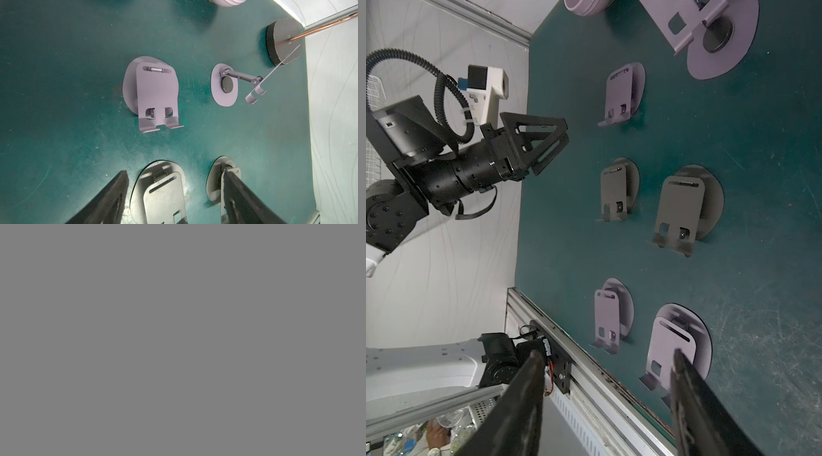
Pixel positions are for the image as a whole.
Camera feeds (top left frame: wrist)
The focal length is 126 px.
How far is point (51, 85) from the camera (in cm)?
12.9
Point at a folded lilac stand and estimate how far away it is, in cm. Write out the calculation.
Pixel: (155, 94)
Endpoints: (123, 97), (178, 89)
Size in the image = √((178 − 123)² + (97 − 89)²) = 56 px
Physical size ≈ 7.7 cm
Distance from the camera = focal length × physical size ÷ size in the image = 126 × 7.7 ÷ 56 = 17.3 cm
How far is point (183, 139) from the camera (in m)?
0.21
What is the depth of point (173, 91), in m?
0.18
